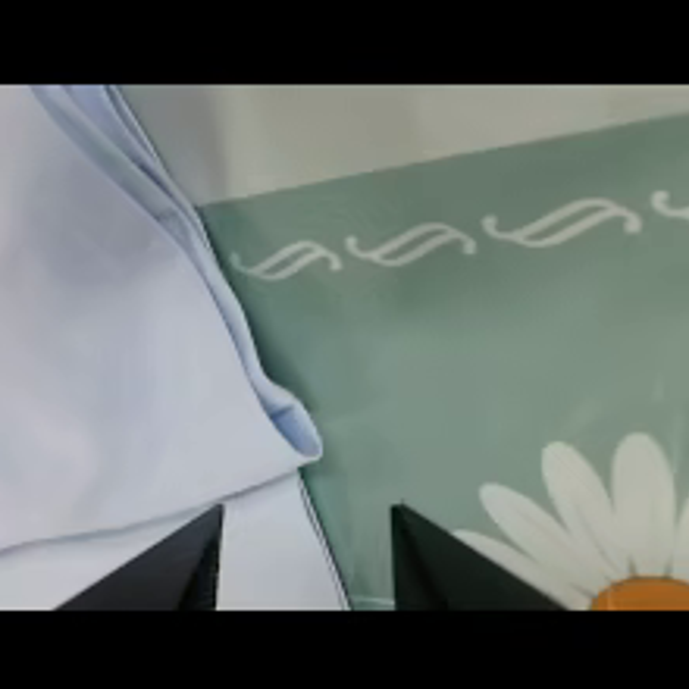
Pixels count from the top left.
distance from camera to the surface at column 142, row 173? Maybe 20.4 cm.
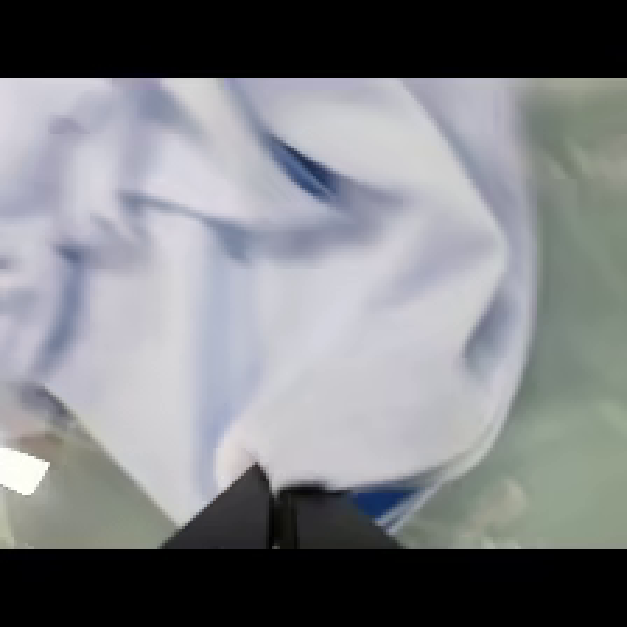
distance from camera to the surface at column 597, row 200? Maybe 18.2 cm.
